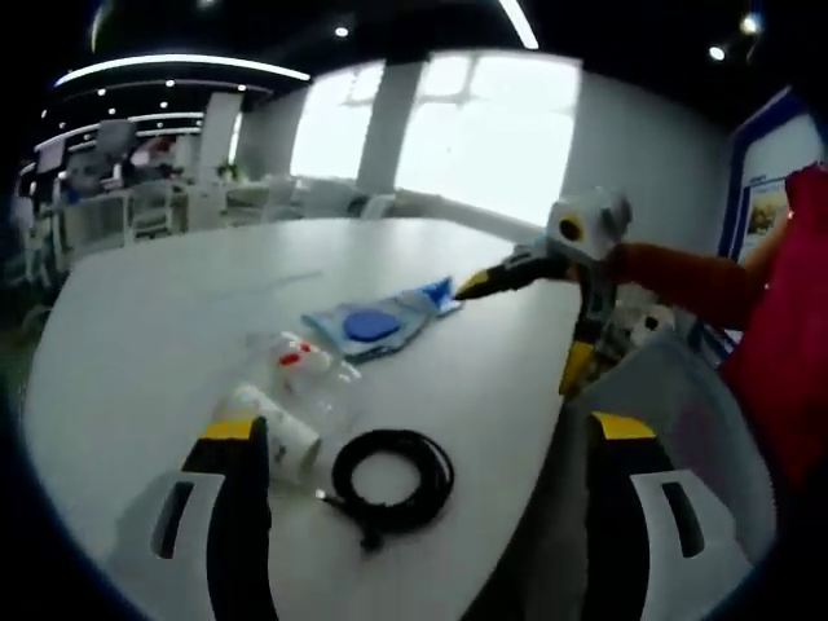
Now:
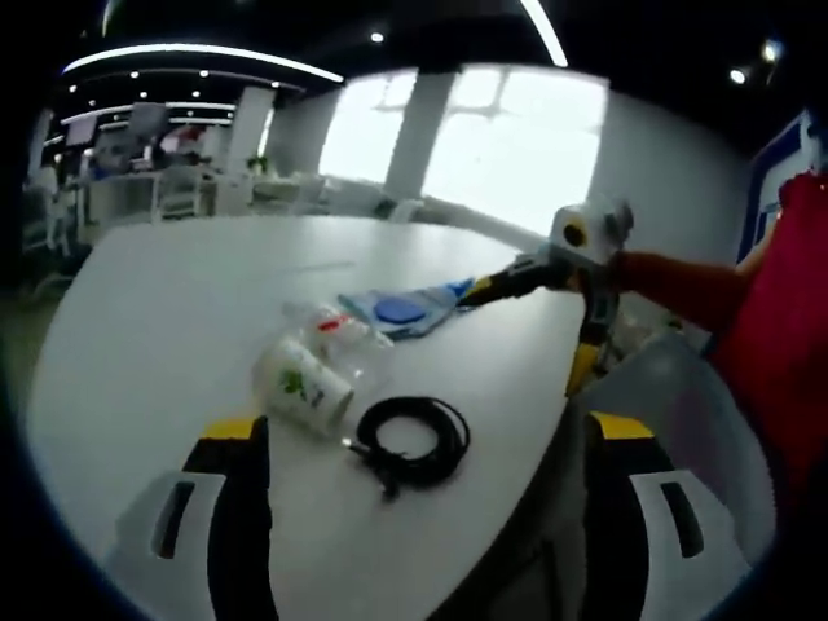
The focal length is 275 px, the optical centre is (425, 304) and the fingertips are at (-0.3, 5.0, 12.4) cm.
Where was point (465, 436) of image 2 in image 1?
[449, 472]
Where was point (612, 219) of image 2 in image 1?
[609, 213]
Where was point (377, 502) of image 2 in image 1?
[358, 553]
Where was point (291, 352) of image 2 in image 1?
[246, 401]
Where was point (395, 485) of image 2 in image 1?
[375, 534]
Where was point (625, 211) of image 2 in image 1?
[623, 205]
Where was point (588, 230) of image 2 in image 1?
[583, 225]
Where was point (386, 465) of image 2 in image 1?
[364, 514]
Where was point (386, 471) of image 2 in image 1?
[365, 521]
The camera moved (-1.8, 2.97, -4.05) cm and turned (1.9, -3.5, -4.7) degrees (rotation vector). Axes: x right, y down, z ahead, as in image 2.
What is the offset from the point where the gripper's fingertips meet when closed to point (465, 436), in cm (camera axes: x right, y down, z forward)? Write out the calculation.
In image 1: (449, 472)
Lens distortion: too large to triangulate
Depth ≈ 24.8 cm
Right of the camera ≈ 4.0 cm
Down from the camera ≈ 13.1 cm
Offset = (right, down, depth) − fingertips = (4.0, 13.1, 24.8) − (-0.3, 5.0, 12.4) = (4.3, 8.1, 12.4) cm
Is that point where the fingertips would close? no
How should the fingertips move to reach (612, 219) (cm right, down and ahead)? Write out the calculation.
In image 1: (609, 213)
Lens distortion: too large to triangulate
Depth ≈ 21.0 cm
Right of the camera ≈ 18.0 cm
Down from the camera ≈ -8.2 cm
Offset = (right, down, depth) − fingertips = (18.0, -8.2, 21.0) − (-0.3, 5.0, 12.4) = (18.3, -13.2, 8.6) cm
Is that point where the fingertips would close? no
